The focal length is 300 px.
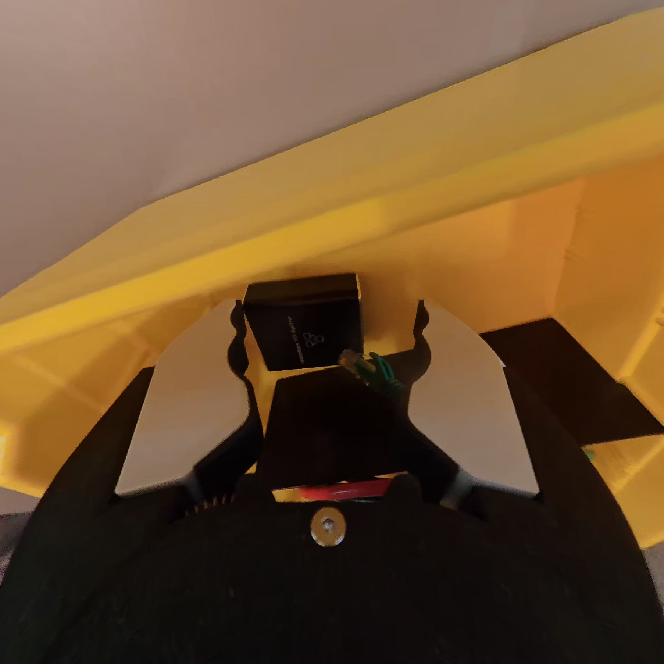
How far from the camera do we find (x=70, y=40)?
3.58 inches

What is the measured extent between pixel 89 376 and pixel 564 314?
223 mm

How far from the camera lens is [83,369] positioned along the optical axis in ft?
0.305

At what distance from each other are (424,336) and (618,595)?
69 mm

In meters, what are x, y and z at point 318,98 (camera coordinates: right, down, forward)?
(-0.005, -0.083, 0.103)

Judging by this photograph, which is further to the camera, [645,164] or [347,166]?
[645,164]

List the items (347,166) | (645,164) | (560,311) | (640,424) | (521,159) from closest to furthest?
1. (521,159)
2. (347,166)
3. (645,164)
4. (640,424)
5. (560,311)

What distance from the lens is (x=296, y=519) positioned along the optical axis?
2.03 inches

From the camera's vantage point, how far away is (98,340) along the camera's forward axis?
99 mm

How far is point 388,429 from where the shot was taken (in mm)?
163

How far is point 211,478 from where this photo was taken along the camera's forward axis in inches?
2.59

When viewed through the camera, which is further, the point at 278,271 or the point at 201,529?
the point at 278,271

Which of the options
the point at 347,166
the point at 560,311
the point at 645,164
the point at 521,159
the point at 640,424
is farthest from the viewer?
the point at 560,311

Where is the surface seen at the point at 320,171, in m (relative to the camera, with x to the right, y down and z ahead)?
(-0.003, -0.040, 0.072)

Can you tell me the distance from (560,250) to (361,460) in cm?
14.7

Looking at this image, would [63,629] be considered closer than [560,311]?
Yes

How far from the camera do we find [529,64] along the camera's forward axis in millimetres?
84

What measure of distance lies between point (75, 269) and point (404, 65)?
0.386 feet

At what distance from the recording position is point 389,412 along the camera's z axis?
17.0cm

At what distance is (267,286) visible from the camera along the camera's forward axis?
0.145 m

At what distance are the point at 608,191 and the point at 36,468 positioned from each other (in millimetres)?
213

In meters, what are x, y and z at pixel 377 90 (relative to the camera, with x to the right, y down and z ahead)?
(0.016, -0.085, 0.102)

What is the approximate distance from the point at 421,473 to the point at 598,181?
14.0cm
